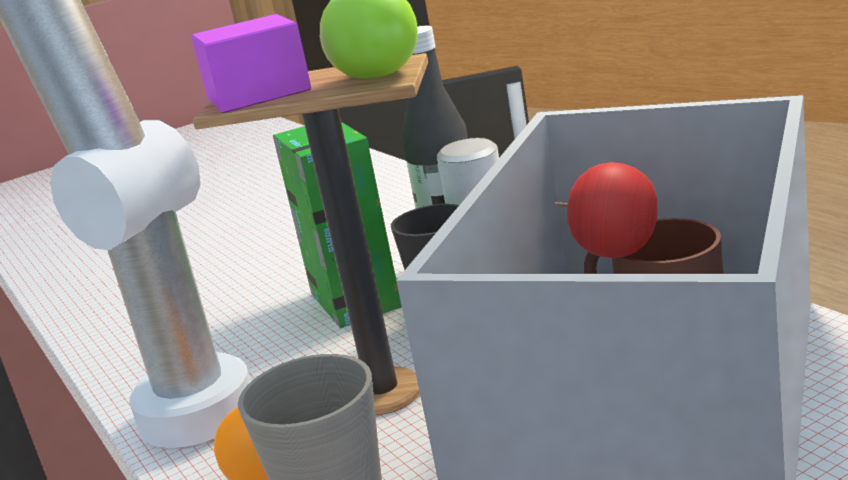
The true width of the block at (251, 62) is 7.1 centimeters.
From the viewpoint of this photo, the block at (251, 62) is 66.2 centimeters away.
